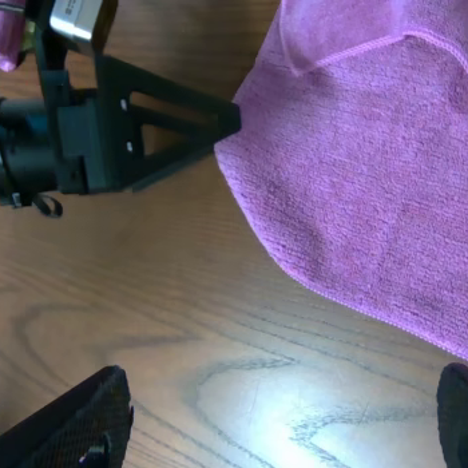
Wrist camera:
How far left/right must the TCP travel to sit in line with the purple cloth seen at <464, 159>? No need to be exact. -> Right 11 cm
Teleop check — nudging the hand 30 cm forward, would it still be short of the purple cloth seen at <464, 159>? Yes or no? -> No
